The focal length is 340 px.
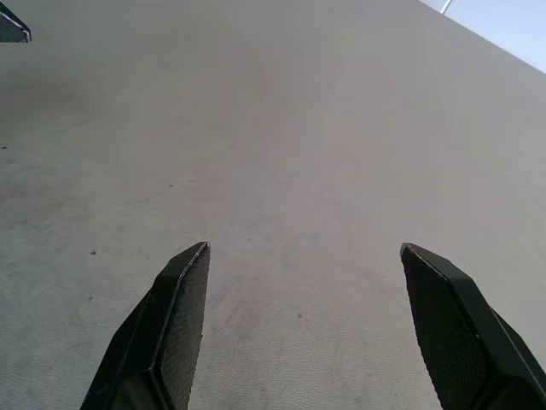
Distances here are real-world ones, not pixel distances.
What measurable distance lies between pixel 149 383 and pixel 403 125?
0.934 ft

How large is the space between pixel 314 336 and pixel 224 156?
0.118m

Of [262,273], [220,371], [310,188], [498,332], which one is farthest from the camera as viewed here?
[310,188]

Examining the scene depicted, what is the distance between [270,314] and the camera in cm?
15.3

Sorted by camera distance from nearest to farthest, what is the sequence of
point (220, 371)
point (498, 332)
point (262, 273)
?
1. point (498, 332)
2. point (220, 371)
3. point (262, 273)

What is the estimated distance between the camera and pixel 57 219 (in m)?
0.159

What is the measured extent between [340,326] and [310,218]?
0.064m

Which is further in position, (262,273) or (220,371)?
(262,273)

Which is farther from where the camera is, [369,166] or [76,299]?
[369,166]

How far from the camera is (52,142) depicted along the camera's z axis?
0.187 m

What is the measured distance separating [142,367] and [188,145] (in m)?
0.166

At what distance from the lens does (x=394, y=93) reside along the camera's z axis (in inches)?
12.68

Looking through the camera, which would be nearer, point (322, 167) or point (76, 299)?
point (76, 299)

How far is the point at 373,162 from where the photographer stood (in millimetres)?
244

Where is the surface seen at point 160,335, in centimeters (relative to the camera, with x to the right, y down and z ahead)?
(-2.2, 2.6, 6.7)

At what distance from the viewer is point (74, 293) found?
0.457 feet

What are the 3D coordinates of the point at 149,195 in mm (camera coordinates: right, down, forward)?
(-64, -5, 180)

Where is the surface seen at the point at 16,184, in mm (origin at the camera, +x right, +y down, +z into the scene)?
(-125, -10, 165)

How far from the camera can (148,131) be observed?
0.209 meters

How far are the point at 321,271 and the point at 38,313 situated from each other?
0.126 meters

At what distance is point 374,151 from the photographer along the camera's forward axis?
0.832 ft

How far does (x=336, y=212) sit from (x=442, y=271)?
0.398 ft

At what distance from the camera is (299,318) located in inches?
6.12
